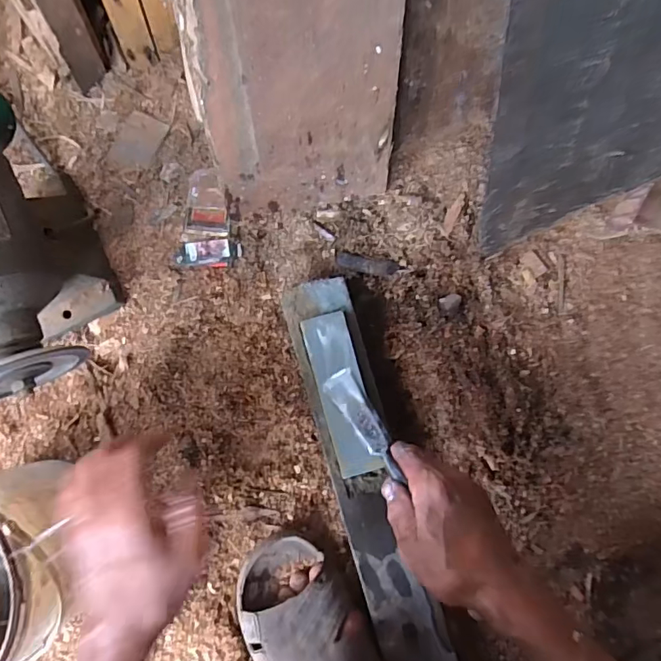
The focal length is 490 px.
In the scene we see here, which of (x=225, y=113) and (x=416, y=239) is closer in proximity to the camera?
(x=225, y=113)

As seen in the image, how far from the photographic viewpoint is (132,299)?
0.577 meters

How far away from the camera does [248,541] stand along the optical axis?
0.558 metres

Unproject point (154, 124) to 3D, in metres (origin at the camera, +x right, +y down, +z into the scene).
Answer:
(-0.212, -0.249, 0.598)

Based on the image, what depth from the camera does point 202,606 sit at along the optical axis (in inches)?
21.65

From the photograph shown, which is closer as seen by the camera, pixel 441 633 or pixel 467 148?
pixel 441 633

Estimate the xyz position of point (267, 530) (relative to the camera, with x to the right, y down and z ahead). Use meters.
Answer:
(-0.072, 0.227, 0.561)

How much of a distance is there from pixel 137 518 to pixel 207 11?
387 millimetres

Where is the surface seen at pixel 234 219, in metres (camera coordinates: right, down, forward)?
(-0.112, -0.130, 0.579)

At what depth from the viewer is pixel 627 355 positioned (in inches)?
23.05

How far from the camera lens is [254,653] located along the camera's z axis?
0.528m

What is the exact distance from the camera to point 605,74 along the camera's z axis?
41.0cm

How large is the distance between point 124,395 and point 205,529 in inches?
6.97

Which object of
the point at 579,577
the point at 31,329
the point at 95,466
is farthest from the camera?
the point at 579,577

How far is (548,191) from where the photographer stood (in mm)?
525

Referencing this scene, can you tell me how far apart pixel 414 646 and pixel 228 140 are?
1.835 ft

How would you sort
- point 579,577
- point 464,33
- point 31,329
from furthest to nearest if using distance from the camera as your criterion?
point 579,577 → point 464,33 → point 31,329

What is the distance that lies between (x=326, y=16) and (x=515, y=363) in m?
0.400

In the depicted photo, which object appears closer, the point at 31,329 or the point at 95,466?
the point at 95,466

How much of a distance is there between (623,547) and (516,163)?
1.511ft

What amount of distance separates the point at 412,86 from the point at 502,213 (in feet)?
0.548

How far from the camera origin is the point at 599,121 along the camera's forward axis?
1.505 ft

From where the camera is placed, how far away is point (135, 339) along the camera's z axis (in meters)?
0.580
